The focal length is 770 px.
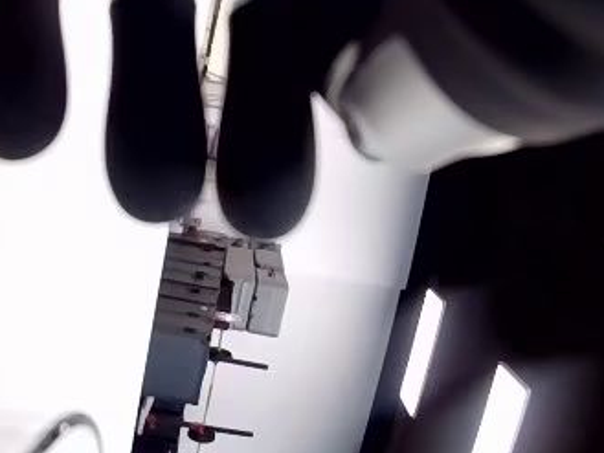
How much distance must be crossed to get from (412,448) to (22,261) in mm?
3235

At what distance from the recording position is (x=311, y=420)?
3.449 meters

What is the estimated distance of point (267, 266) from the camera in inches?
110.99

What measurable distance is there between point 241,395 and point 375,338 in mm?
648

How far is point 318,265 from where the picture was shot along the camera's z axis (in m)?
3.269

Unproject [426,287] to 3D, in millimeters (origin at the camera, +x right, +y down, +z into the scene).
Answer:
(547, 268, 3331)

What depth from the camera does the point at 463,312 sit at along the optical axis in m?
3.130

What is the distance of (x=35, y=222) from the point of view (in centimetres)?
17.0

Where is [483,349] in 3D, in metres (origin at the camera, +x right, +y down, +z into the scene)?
(0.721, 0.491, 2.944)

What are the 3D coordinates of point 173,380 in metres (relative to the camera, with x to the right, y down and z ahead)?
(-0.432, 0.533, 2.579)

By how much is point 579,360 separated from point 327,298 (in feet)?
4.056

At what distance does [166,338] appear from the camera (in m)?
2.506

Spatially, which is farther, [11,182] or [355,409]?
[355,409]

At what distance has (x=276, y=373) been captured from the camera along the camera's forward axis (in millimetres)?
3372

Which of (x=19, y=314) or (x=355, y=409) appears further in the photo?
(x=355, y=409)

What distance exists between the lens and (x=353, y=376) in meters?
3.399

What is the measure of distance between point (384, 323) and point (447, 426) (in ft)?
1.852

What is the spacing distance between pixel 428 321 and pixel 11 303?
10.583ft

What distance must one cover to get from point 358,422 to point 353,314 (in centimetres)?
55.3

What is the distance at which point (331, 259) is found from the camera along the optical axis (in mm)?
3270
